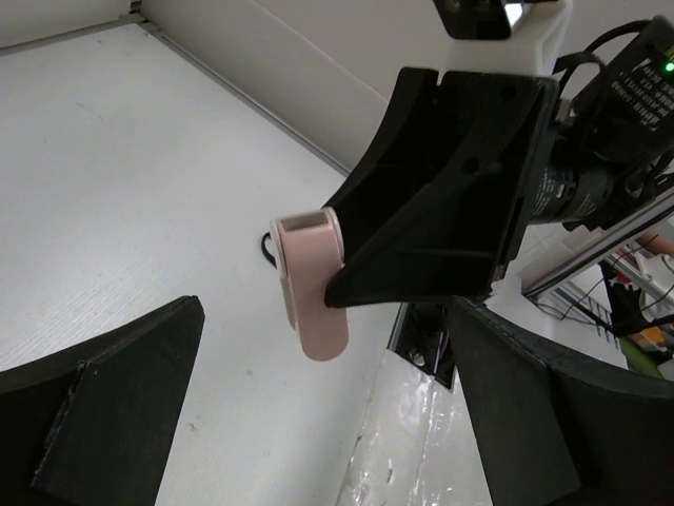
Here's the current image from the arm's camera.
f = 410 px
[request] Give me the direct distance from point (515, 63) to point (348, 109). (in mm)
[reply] 677 millimeters
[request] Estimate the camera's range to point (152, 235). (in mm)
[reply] 537 millimeters
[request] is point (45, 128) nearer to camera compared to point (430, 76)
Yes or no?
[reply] no
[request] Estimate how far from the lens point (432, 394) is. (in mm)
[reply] 617 millimeters
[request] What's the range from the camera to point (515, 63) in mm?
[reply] 180 millimeters
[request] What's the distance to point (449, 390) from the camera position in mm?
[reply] 644 millimeters
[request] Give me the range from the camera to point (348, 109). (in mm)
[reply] 820 millimeters
